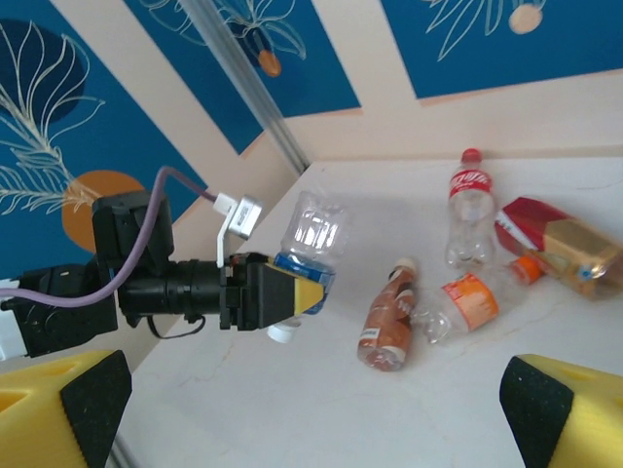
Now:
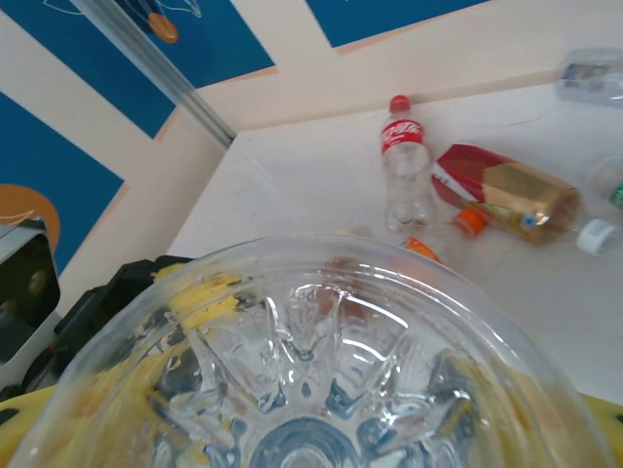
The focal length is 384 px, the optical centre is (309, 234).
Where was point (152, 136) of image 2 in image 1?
[238, 153]
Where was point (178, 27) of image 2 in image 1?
[282, 65]
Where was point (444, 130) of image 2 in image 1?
[511, 185]
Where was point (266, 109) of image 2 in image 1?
[343, 145]
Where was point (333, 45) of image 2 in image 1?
[418, 97]
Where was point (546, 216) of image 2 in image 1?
[602, 271]
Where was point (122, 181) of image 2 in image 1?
[206, 187]
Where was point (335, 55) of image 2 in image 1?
[418, 105]
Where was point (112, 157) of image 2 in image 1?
[203, 165]
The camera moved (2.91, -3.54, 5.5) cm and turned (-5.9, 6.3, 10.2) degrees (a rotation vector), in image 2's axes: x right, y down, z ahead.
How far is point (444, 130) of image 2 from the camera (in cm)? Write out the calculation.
Same point in image 1: (511, 185)
Lens distortion: small
Corrected for the turn = (511, 185) rotated by (5.9, -6.3, -10.2) degrees = (449, 117)
Parallax in y = 117 - 130 = -13 px
Pixels from centre = 117 - 234 = -117 px
Depth = (focal length × move down - pixels from centre × move ahead) / parallax = (384 × (-3.54) - (-117) × 5.5) / (-13) = (-1359.36 - (-643.5)) / (-13) = -715.86 / (-13) = 55.1 cm
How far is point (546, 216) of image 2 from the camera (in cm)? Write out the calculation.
Same point in image 1: (602, 271)
Lens distortion: small
Corrected for the turn = (602, 271) rotated by (5.9, -6.3, -10.2) degrees = (539, 185)
Parallax in y = 185 - 216 = -31 px
Pixels from centre = 185 - 234 = -49 px
Depth = (focal length × move down - pixels from centre × move ahead) / parallax = (384 × (-3.54) - (-49) × 5.5) / (-31) = (-1359.36 - (-269.5)) / (-31) = -1089.86 / (-31) = 35.2 cm
